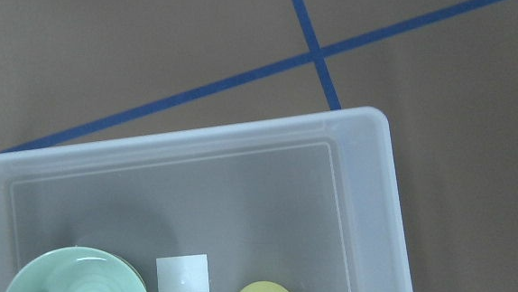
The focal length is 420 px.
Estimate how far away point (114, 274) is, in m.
0.373
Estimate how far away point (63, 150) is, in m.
0.279
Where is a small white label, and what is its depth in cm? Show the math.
Location: (184, 274)
Opposite edges: (158, 278), (207, 274)
Span in pixels = sqrt((207 - 158)^2 + (278 - 274)^2) = 49 px
True span: about 4.4 cm
Distance from the camera = focal length * true span / span in pixels = 420 * 4.4 / 49 = 37.7 cm
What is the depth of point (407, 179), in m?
0.379
